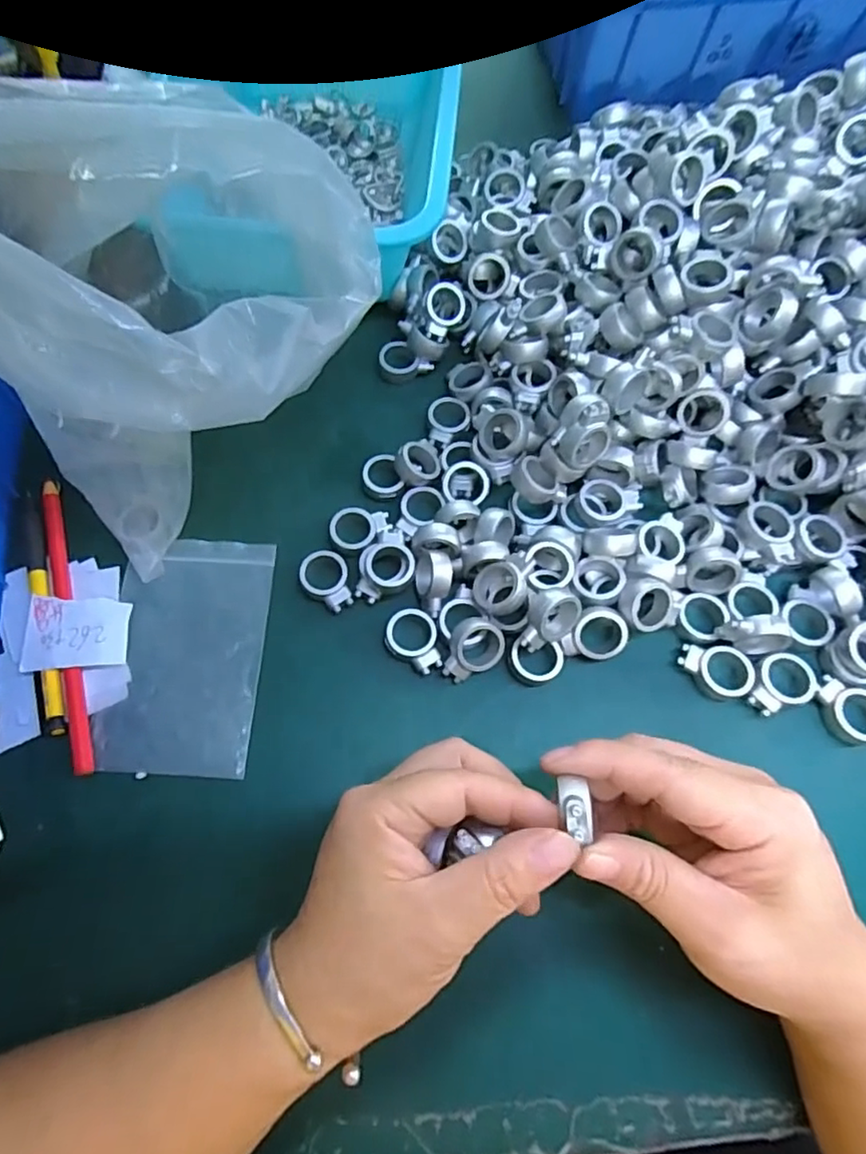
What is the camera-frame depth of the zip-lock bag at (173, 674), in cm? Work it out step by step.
Opposite edges: (199, 539), (164, 775)
Physical span parallel to the image plane ≈ 12.3 cm
Span in pixels = √((199 - 164)² + (775 - 539)²) = 239 px
Focal length ≈ 600 px
Depth = focal length × physical span / span in pixels = 600 × 12.3 / 239 = 30.9 cm
